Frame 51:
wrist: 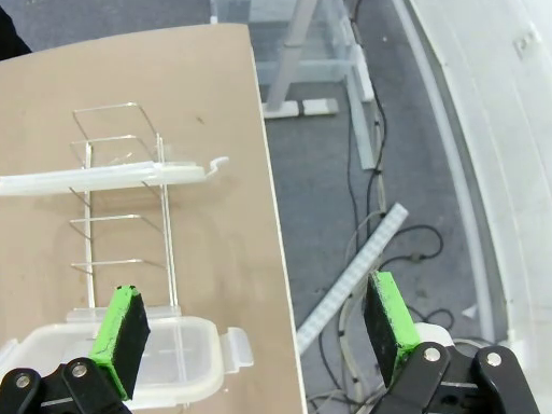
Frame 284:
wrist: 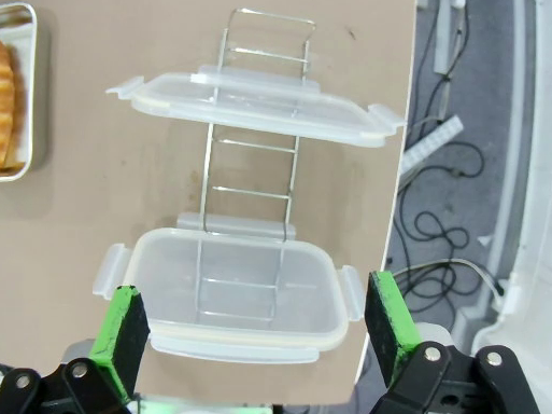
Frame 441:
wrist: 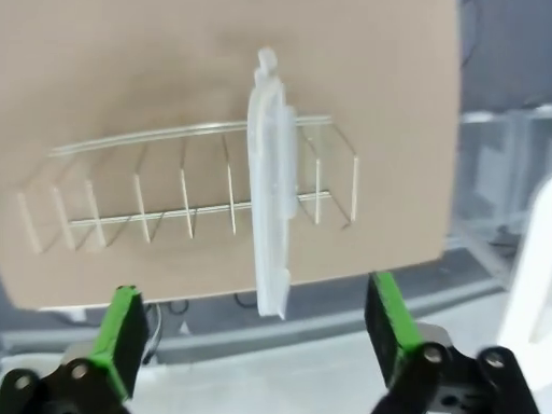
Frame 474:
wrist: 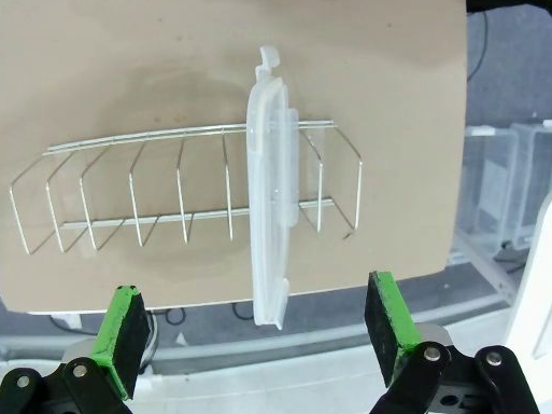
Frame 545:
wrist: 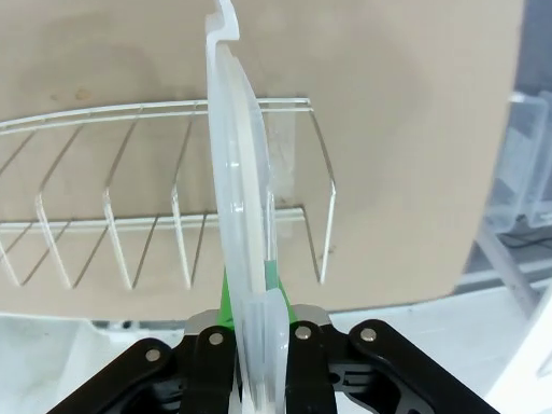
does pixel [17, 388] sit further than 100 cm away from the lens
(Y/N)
Y
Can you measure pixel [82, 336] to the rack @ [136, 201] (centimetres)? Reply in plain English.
Looks like 151 cm.
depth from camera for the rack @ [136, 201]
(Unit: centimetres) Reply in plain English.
28 cm, roughly.
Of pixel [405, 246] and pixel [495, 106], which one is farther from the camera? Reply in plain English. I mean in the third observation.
The more distant is pixel [495, 106].
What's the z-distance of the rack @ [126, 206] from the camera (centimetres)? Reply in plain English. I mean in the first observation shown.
41 cm or so.
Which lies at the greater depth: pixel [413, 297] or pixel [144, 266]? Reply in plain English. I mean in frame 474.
That would be pixel [413, 297].
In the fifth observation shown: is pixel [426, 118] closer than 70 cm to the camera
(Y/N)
Y
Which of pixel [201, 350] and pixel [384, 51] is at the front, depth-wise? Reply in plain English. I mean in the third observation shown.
Pixel [384, 51] sits closer.
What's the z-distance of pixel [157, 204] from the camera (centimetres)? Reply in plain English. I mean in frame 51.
I'd estimate 42 cm.
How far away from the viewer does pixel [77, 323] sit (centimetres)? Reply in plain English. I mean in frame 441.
The camera is 154 cm from pixel [77, 323].
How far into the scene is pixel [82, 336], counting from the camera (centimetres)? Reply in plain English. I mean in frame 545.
Close to 148 cm.
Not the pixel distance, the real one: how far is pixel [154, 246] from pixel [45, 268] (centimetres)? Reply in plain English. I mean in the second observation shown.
Straight line: 17 cm.
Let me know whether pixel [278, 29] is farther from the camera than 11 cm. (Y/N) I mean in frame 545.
Y
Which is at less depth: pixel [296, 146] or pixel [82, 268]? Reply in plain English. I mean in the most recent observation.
Pixel [296, 146], by the look of it.
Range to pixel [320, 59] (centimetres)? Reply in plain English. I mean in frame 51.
150 cm.
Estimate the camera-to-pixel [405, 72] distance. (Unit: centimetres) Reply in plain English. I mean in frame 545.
Looks like 25 cm.
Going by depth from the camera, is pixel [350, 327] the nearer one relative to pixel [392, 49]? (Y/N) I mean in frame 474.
N
